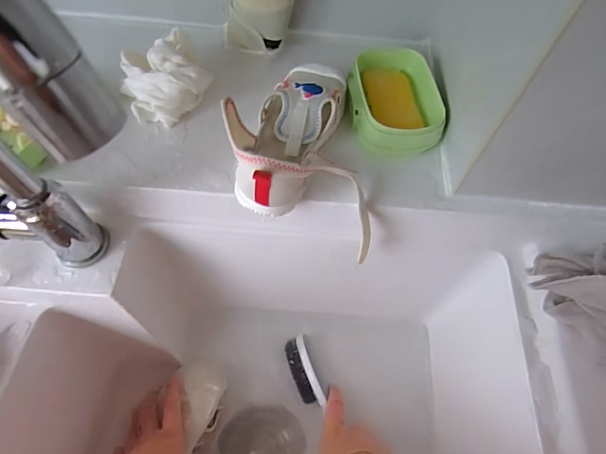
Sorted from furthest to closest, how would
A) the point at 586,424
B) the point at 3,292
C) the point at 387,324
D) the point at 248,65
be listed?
the point at 387,324, the point at 248,65, the point at 3,292, the point at 586,424

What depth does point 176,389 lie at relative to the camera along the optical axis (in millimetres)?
476

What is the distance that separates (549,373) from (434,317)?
15.2 cm

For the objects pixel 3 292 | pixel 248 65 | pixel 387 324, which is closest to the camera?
pixel 3 292

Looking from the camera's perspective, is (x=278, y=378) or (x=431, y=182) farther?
(x=278, y=378)

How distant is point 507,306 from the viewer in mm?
379

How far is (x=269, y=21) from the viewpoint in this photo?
41.1cm

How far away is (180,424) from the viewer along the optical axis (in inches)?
17.52

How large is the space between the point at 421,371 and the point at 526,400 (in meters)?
0.17

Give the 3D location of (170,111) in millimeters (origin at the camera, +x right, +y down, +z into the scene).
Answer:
(-130, -113, 389)

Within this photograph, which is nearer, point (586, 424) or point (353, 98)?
point (586, 424)

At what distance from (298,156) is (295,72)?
0.327 feet

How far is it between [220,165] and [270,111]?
74 mm

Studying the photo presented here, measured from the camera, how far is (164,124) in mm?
395

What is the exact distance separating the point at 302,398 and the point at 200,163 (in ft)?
1.03

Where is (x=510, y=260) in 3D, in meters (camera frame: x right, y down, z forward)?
(0.207, 0.034, 0.394)

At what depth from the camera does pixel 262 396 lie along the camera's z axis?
504mm

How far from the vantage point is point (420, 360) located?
49.9 centimetres

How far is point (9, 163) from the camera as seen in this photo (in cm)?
26.7

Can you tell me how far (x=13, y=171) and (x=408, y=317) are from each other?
1.405ft

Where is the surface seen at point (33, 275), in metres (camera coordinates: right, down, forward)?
(-0.252, 0.045, 0.370)

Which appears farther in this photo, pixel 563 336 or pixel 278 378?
pixel 278 378

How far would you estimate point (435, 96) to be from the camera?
39.8 cm
